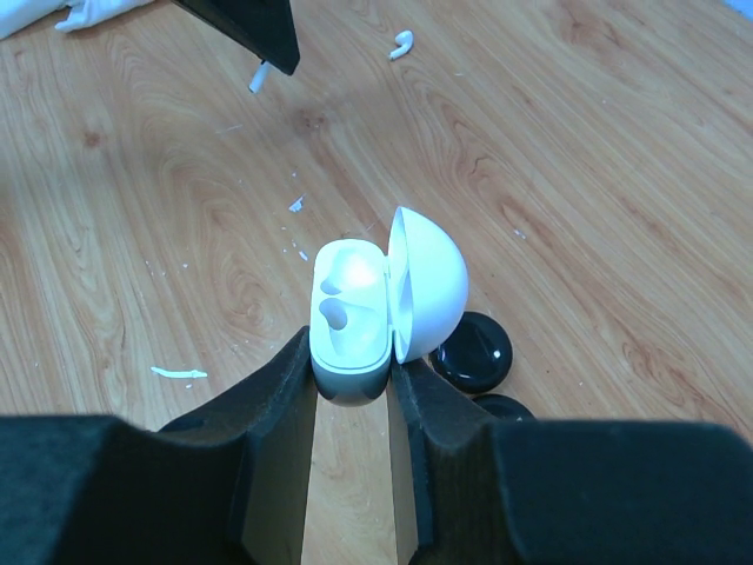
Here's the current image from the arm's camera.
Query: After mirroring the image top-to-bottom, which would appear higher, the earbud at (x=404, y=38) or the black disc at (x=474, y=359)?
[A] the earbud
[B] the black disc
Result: B
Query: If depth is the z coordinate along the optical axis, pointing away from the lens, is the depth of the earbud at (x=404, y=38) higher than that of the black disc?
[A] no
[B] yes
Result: B
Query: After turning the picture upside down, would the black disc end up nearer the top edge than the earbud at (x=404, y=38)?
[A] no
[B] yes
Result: B
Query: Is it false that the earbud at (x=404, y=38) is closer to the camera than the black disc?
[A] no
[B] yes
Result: B
